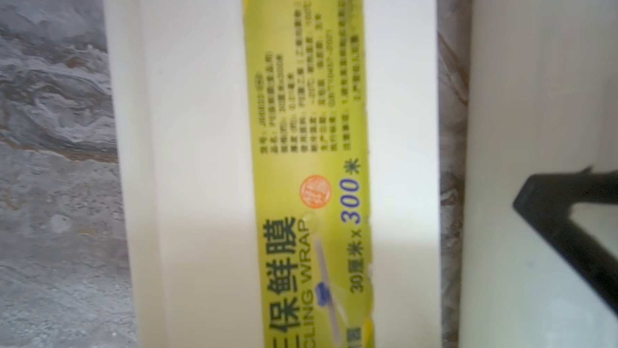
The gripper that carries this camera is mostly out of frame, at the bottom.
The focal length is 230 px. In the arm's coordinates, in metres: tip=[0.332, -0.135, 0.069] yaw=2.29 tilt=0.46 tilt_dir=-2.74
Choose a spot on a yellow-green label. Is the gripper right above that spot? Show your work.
Yellow-green label: at (305, 42)
Spot straight below the gripper: (276, 290)
Error right in the image ≈ -0.001 m
Error up in the image ≈ 0.091 m
Image right, in the arm's axes = (cos(yaw), sin(yaw)) = (cos(2.29), sin(2.29)) = (-0.659, 0.752)
Image up, in the arm's axes = (-sin(yaw), cos(yaw)) = (-0.752, -0.659)
Move = error right × image right + error up × image up = -0.001 × (-0.659, 0.752) + 0.091 × (-0.752, -0.659) = (-0.068, -0.061) m
New position = tip + move = (0.332, -0.135) + (-0.068, -0.061) = (0.264, -0.196) m
Distance to move = √((-0.068)² + (-0.061)²) = 0.091 m
Lined up (within 0.02 m)? 0.091 ≥ 0.02, so no
